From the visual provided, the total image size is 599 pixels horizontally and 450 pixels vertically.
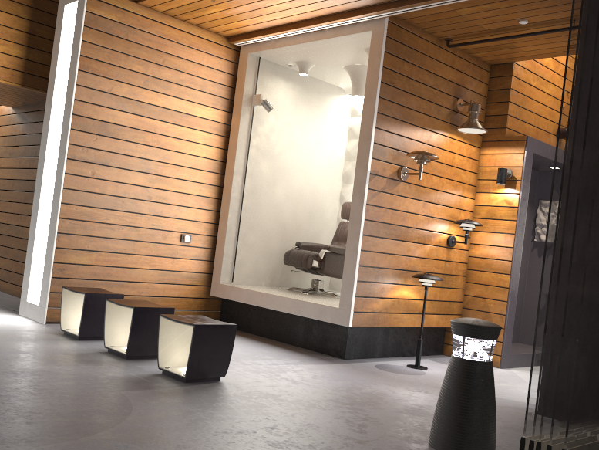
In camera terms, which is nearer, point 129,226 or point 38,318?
point 38,318

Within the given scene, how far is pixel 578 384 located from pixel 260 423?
65.1 inches

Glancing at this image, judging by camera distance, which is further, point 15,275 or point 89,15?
point 15,275

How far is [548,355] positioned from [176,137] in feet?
15.0

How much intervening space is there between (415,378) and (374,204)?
153cm

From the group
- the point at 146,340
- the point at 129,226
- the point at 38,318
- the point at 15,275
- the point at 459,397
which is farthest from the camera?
the point at 15,275

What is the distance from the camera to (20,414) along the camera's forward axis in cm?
332

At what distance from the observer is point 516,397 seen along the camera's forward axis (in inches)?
206

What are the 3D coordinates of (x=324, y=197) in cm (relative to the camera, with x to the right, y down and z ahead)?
(30, -33, 819)

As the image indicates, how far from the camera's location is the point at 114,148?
648 centimetres

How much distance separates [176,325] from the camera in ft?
15.5

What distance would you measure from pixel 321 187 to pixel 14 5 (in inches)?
149

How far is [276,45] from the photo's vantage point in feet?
22.8

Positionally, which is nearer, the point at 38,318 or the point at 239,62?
the point at 38,318

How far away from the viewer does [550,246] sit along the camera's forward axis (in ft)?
11.7

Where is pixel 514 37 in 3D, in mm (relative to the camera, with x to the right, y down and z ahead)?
(1871, -1628, 5915)

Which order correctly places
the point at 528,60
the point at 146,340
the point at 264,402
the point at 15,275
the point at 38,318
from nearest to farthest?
the point at 264,402, the point at 146,340, the point at 38,318, the point at 528,60, the point at 15,275

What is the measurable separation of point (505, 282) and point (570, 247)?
3.27 m

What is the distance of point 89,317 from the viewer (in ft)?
18.0

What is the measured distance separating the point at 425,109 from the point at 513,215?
1414mm

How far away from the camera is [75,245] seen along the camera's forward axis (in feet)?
20.6

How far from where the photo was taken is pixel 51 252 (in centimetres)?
616

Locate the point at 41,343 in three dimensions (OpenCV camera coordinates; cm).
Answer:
(-196, 89, 521)
